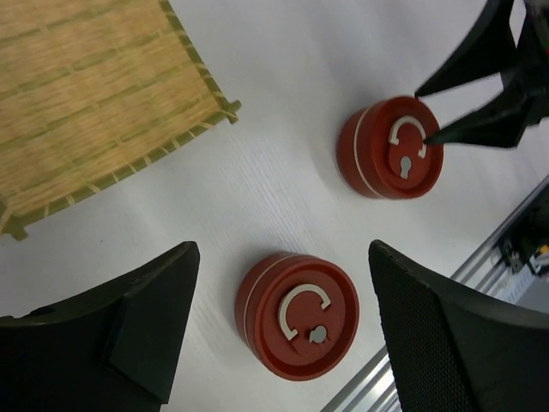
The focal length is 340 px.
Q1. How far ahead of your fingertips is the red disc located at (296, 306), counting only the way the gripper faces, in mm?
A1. 47 mm

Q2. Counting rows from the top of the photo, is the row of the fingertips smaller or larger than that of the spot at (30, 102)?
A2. Larger

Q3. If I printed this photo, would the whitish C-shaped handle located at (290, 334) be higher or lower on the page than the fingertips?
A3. Lower

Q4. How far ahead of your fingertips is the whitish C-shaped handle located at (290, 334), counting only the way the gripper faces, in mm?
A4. 27 mm

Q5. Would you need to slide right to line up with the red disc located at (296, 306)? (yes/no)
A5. Yes

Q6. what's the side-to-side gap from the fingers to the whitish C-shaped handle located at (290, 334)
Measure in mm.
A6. 9 mm right

